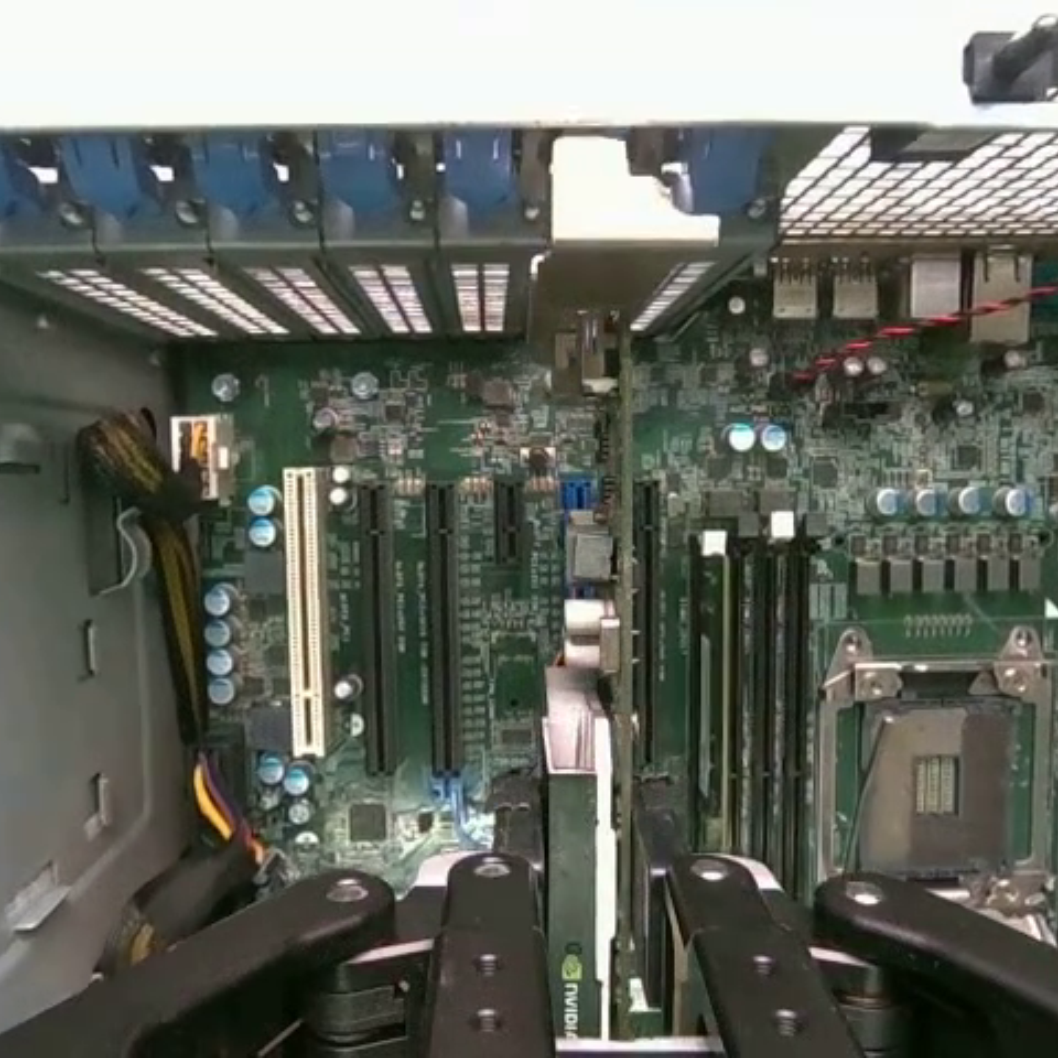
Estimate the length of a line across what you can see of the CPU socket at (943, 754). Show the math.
Actual span ≈ 7.8 cm
Edges: (818, 754), (1052, 754)
Span in the image = 1052 - 818 = 234 px
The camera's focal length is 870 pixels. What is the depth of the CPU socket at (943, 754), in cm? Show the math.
Depth = focal length * actual span / span in the image = 870 * 7.8 / 234 = 29.0 cm
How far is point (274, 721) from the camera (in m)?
0.264
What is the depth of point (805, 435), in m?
0.269
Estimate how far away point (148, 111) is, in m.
0.112
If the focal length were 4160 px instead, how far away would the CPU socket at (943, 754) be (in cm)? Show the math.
Depth = focal length * actual span / span in the image = 4160 * 7.8 / 234 = 138.7 cm
